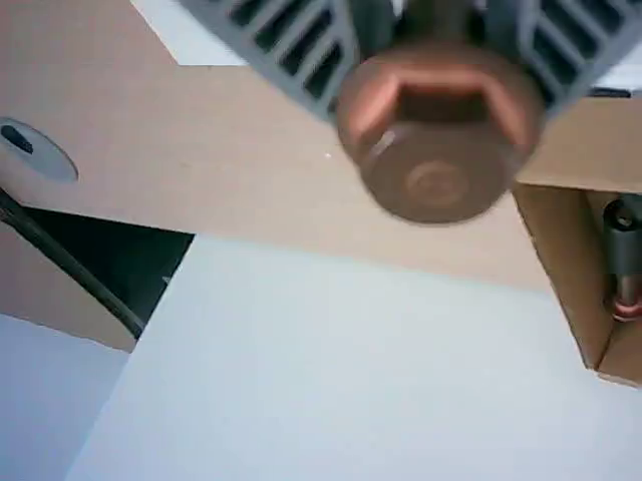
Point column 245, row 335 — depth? 16.4 inches
